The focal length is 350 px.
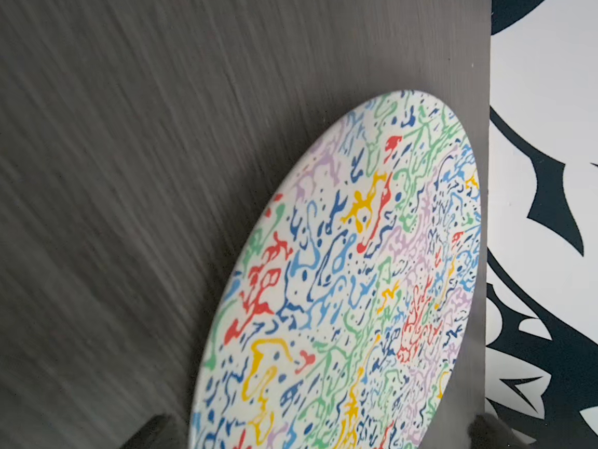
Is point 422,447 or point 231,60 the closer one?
point 231,60

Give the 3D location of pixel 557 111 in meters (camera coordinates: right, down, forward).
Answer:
(0.210, -0.085, 0.274)

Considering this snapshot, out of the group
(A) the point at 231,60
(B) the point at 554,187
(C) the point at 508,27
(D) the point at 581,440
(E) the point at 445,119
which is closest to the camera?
(A) the point at 231,60

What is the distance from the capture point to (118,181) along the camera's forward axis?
9.7cm

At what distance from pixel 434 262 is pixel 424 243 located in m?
0.025

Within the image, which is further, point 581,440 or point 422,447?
point 581,440

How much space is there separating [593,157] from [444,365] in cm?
20.0

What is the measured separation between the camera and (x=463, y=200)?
24.8cm

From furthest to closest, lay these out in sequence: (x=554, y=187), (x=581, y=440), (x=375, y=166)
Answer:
(x=581, y=440), (x=554, y=187), (x=375, y=166)

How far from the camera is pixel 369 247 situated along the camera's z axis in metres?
0.178

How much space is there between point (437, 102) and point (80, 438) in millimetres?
199

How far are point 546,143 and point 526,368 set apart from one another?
309 mm

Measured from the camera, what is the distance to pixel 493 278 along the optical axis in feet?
1.324

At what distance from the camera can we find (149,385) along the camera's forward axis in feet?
0.376

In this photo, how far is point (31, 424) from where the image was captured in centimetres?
9.3

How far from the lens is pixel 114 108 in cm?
9.4

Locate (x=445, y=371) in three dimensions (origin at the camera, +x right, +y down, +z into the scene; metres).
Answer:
(0.125, 0.117, 0.284)

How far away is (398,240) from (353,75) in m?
0.089

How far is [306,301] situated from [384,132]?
0.082 metres

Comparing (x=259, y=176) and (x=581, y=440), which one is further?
(x=581, y=440)

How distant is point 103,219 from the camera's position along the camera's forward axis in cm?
9.7

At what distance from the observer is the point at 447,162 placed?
0.721ft

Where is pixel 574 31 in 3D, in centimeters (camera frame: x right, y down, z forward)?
(19.6, -12.8, 24.1)
